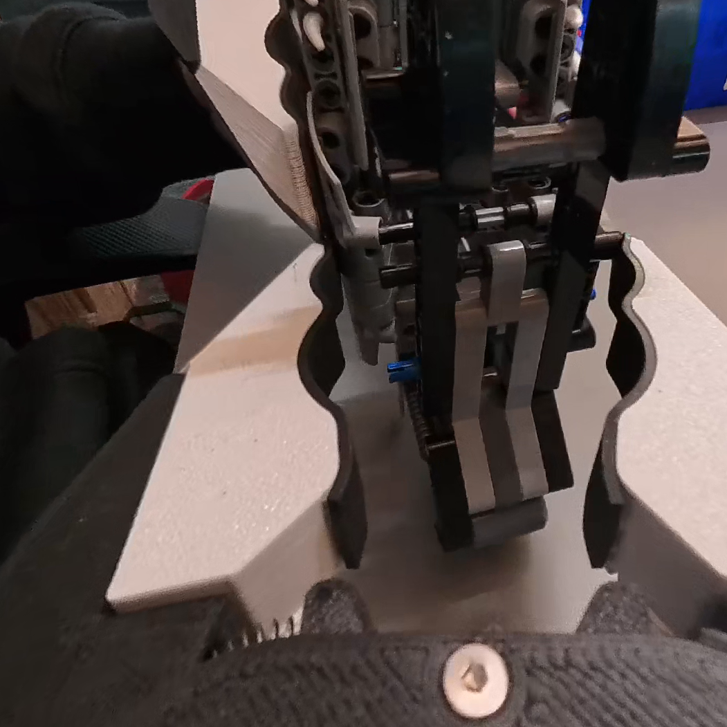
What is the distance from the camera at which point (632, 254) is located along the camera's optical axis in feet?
0.36

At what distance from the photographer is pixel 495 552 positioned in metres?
0.18

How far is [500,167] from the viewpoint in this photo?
87 millimetres

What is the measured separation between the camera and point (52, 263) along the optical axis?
0.38m

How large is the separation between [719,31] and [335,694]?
45.2 centimetres

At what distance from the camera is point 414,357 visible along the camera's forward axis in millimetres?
143

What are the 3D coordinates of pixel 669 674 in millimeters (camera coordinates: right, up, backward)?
(28, -28, -50)

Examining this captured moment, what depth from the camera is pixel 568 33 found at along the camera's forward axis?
9.0 centimetres

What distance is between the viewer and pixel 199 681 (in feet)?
0.19

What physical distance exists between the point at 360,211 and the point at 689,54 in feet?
0.22

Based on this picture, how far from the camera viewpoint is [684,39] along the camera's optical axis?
7.0 cm

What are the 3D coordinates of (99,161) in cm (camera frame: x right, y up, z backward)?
(-13.1, 10.9, -31.1)

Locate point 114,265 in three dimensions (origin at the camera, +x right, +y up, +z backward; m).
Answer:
(-0.149, 0.067, -0.383)

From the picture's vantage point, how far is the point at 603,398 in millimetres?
216
